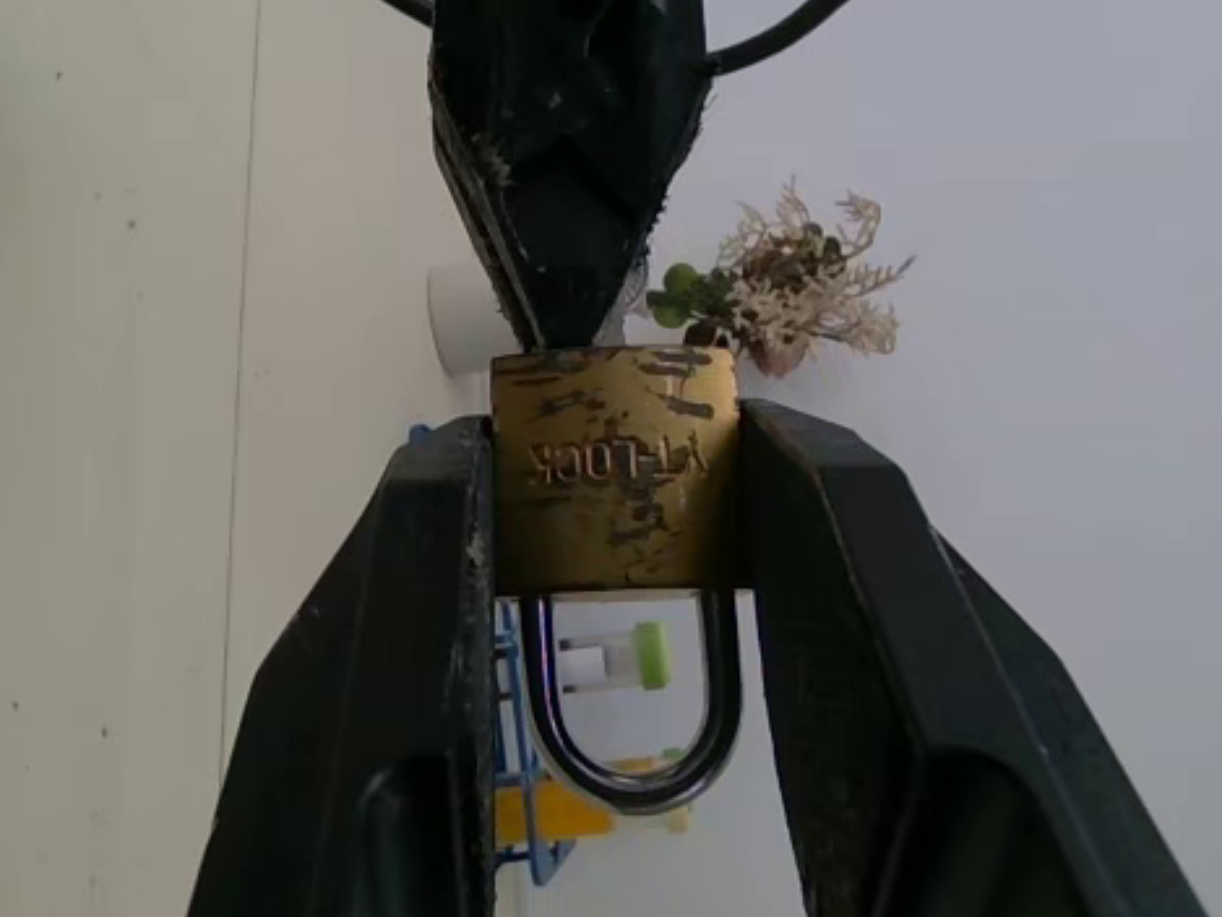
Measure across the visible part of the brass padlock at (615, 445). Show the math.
Physical span ≈ 2.2 cm
Edges: (613, 350), (620, 590)
Span in pixels = √((620 − 613)² + (590 − 350)²) = 240 px
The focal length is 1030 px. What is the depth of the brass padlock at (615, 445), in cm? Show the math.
Depth = focal length × physical span ÷ span in pixels = 1030 × 2.2 ÷ 240 = 9.4 cm
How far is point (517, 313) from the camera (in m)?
0.111
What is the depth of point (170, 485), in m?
0.299
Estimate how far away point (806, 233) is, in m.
0.677
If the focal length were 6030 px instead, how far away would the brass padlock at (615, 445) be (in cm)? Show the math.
Depth = focal length × physical span ÷ span in pixels = 6030 × 2.2 ÷ 240 = 55.3 cm
